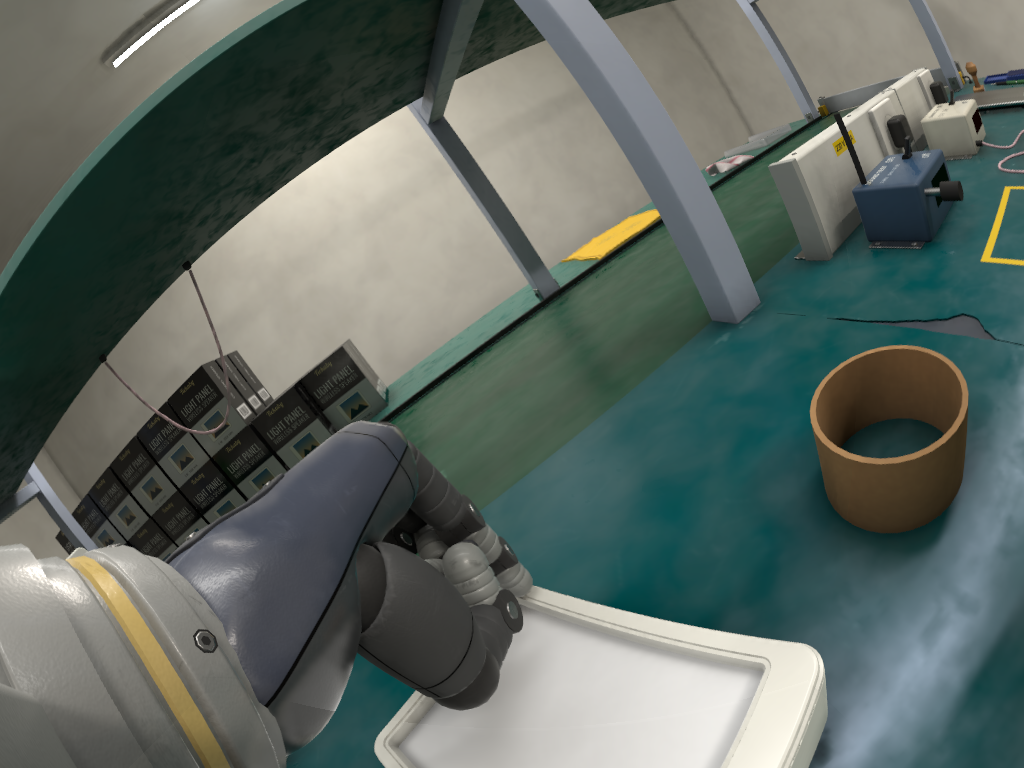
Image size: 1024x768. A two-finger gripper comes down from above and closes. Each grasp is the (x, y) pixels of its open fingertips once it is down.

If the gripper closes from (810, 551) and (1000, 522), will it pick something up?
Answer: No

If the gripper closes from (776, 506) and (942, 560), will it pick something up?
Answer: No

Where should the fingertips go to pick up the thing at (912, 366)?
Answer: [[813, 454], [972, 432]]

